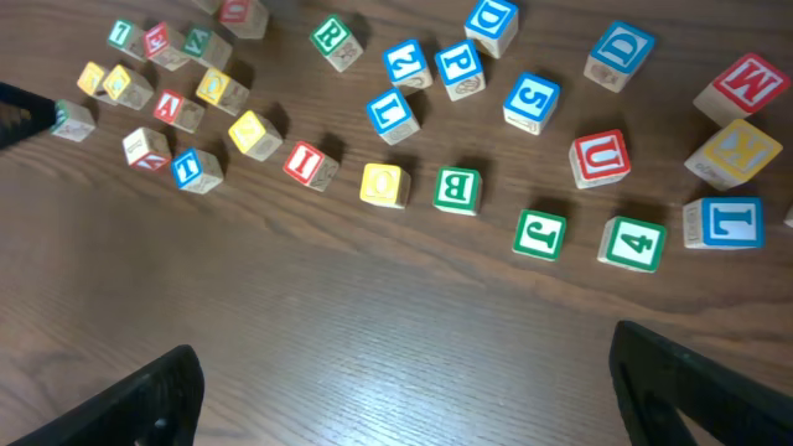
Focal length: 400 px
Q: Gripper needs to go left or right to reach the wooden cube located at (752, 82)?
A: Right, judging by the image.
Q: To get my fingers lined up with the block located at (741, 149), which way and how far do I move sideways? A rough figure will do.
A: 21 centimeters to the right, approximately.
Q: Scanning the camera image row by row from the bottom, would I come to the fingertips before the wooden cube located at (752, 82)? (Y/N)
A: Y.
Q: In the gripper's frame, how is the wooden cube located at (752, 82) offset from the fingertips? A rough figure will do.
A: Move 22 centimeters to the right, 5 centimeters up and 19 centimeters forward.
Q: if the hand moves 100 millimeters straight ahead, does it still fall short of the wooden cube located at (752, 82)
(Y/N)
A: Y
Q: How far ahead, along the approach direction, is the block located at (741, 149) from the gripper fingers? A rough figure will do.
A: 17 centimeters or so.
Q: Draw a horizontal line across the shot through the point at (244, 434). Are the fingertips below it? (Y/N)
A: N.
